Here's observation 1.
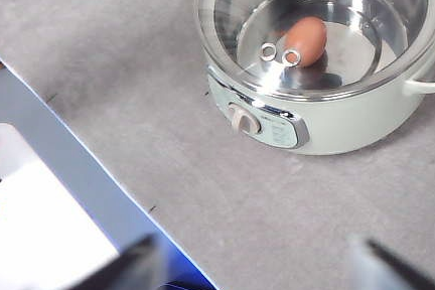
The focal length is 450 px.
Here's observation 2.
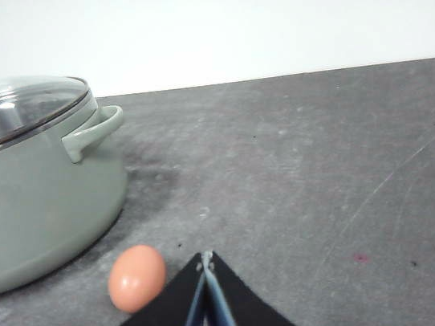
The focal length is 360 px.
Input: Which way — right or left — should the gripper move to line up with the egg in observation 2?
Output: left
